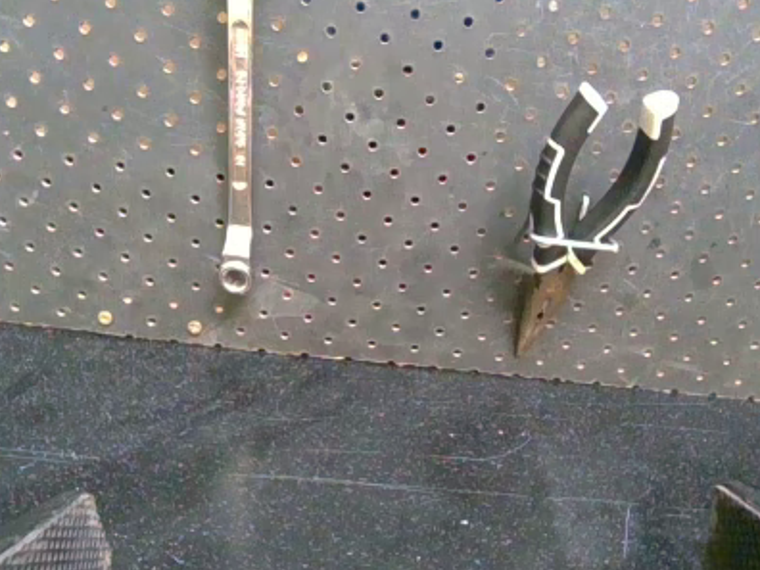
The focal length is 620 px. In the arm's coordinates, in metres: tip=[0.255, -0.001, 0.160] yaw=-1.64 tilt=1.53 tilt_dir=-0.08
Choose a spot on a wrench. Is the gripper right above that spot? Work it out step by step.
Wrench: at (240, 156)
Spot straight below the gripper: below the image
Offset right in the image ≈ -0.087 m
Offset up in the image ≈ 0.244 m
Image right, in the arm's axes = (cos(yaw), sin(yaw)) = (cos(-1.64), sin(-1.64)) = (-0.069, -0.998)
Image up, in the arm's axes = (-sin(yaw), cos(yaw)) = (0.998, -0.069)
Move = offset right × image right + offset up × image up = -0.087 × (-0.069, -0.998) + 0.244 × (0.998, -0.069) = (0.250, 0.070) m
New position = tip + move = (0.255, -0.001) + (0.250, 0.070) = (0.505, 0.069) m
Distance to move = √(0.250² + 0.070²) = 0.260 m
Lined up (within 0.02 m)? 0.260 ≥ 0.02, so no
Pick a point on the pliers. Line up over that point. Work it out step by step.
Pliers: at (574, 240)
Spot straight below the gripper: below the image
Offset right in the image ≈ 0.086 m
Offset up in the image ≈ 0.222 m
Image right, in the arm's axes = (cos(yaw), sin(yaw)) = (cos(-1.64), sin(-1.64)) = (-0.069, -0.998)
Image up, in the arm's axes = (-sin(yaw), cos(yaw)) = (0.998, -0.069)
Move = offset right × image right + offset up × image up = 0.086 × (-0.069, -0.998) + 0.222 × (0.998, -0.069) = (0.216, -0.101) m
New position = tip + move = (0.255, -0.001) + (0.216, -0.101) = (0.471, -0.102) m
Distance to move = √(0.216² + (-0.101)²) = 0.238 m
Lined up to begin with (within 0.02 m)? 0.238 ≥ 0.02, so no
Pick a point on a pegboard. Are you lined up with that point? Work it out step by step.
Pegboard: at (6, 77)
Spot straight below the gripper: below the image
Offset right in the image ≈ -0.204 m
Offset up in the image ≈ 0.241 m
Image right, in the arm's axes = (cos(yaw), sin(yaw)) = (cos(-1.64), sin(-1.64)) = (-0.069, -0.998)
Image up, in the arm's axes = (-sin(yaw), cos(yaw)) = (0.998, -0.069)
Move = offset right × image right + offset up × image up = -0.204 × (-0.069, -0.998) + 0.241 × (0.998, -0.069) = (0.255, 0.187) m
New position = tip + move = (0.255, -0.001) + (0.255, 0.187) = (0.510, 0.186) m
Distance to move = √(0.255² + 0.187²) = 0.316 m
Lined up (within 0.02 m)? 0.316 ≥ 0.02, so no
